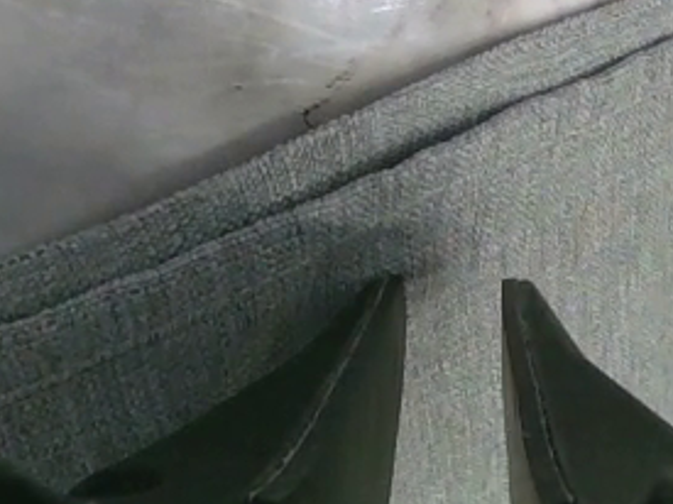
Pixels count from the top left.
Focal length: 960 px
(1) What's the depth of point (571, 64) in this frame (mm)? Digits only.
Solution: 157
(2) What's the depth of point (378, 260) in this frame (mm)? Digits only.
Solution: 150
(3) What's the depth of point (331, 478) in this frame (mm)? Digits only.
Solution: 93
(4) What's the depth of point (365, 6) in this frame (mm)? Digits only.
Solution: 130
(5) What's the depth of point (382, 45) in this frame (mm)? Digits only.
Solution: 135
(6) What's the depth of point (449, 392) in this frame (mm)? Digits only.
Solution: 173
